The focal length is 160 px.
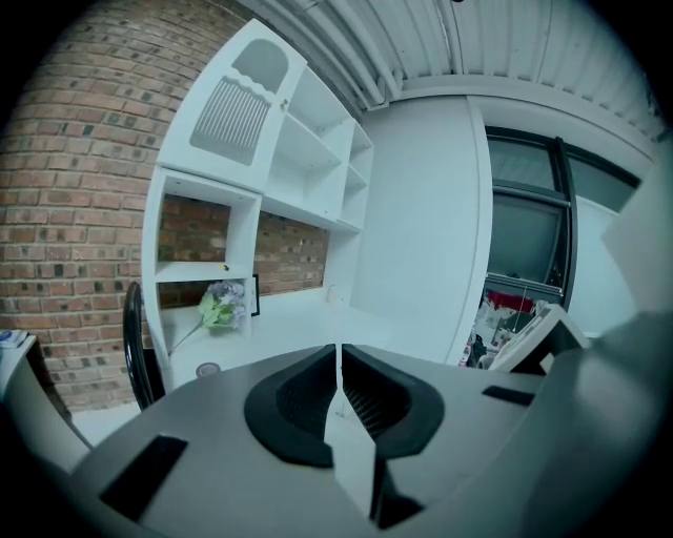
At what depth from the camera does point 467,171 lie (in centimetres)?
86.8

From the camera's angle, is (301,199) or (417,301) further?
(417,301)

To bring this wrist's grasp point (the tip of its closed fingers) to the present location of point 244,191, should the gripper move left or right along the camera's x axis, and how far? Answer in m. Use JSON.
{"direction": "left", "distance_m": 0.273}

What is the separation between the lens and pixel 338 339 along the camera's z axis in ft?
2.073

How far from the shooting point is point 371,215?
1244mm

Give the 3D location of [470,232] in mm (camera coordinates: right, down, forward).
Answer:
(897, -232, 890)

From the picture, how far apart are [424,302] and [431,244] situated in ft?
1.366

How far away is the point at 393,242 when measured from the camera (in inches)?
45.60

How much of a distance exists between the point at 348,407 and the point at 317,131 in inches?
52.72

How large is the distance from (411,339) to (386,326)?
43.3 cm

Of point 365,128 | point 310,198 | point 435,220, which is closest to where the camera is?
point 310,198

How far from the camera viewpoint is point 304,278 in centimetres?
108.9

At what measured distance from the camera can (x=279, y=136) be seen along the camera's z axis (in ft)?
1.753

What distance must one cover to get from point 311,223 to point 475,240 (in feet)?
3.563

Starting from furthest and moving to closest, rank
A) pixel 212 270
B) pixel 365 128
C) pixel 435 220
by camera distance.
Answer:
pixel 365 128
pixel 435 220
pixel 212 270

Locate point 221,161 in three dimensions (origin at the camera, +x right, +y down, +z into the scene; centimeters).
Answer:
(-29.4, -26.5, 30.1)

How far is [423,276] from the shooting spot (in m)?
1.054

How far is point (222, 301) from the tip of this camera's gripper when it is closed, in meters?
0.435

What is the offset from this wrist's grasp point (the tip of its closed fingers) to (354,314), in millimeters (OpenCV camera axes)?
(90, 241, 835)

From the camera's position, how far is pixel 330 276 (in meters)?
1.128

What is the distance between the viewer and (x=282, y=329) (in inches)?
24.82

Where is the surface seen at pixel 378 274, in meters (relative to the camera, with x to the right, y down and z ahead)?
(0.307, 0.063, 1.220)

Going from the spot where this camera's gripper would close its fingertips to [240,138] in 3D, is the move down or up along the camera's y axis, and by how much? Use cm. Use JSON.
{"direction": "up", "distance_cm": 40.7}

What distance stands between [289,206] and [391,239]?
2.763 feet

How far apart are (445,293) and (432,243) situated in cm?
36.5

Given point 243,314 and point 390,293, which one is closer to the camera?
point 243,314

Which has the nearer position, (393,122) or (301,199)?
(301,199)
